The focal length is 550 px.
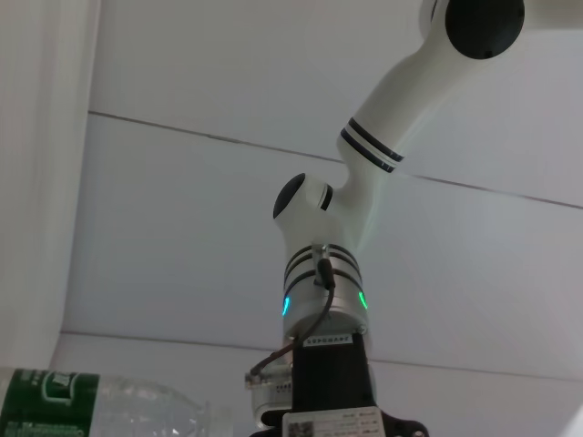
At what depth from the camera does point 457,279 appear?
96.7 centimetres

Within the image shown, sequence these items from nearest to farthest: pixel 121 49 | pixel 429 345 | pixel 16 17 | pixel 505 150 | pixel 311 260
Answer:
pixel 16 17, pixel 311 260, pixel 121 49, pixel 505 150, pixel 429 345

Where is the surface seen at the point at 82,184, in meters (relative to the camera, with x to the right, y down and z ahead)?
(-0.306, -0.050, 0.791)

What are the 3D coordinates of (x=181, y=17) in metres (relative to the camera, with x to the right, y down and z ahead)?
(-0.150, -0.262, 0.719)

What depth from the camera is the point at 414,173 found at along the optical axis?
86.5 centimetres

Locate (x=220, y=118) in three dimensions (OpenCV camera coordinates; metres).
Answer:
(-0.109, -0.143, 0.782)

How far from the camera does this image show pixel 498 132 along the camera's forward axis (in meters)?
0.86

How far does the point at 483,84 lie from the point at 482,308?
40.7 cm

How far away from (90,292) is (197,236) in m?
0.19

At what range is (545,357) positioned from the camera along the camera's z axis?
3.541 feet

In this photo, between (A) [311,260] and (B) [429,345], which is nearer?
(A) [311,260]

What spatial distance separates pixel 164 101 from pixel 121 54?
0.08 m

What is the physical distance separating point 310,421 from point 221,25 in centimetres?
56.0

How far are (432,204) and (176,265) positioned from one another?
16.57 inches

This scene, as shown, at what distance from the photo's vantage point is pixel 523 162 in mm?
888

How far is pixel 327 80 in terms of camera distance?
783 millimetres

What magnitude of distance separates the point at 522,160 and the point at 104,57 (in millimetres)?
642

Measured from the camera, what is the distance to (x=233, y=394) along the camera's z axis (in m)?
0.86

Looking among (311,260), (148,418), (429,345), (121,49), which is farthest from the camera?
(429,345)

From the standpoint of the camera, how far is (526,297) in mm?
1009

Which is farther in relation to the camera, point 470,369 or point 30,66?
point 470,369

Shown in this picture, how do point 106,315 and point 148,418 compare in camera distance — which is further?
point 106,315

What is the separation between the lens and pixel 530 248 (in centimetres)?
96.3
